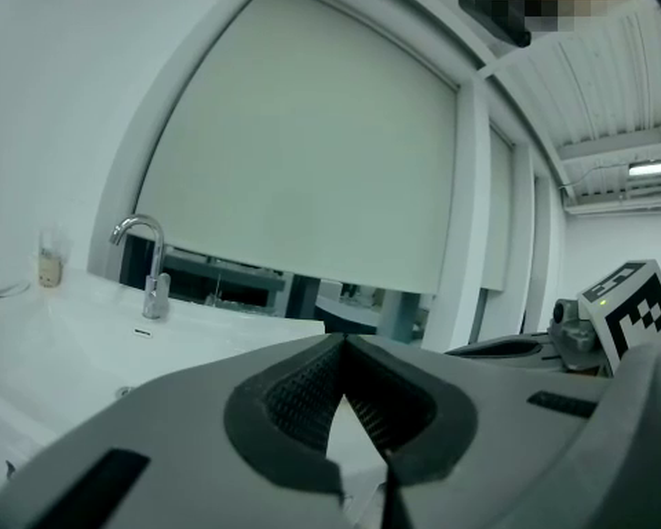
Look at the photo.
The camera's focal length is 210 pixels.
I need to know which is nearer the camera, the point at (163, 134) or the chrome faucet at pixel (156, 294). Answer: The chrome faucet at pixel (156, 294) is nearer.
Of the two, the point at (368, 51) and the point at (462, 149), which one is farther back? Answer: Looks like the point at (462, 149).
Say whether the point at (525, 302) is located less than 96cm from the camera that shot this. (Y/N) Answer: N
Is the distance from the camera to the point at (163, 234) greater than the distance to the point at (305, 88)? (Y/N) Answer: N
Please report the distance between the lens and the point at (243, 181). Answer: About 71.8cm.
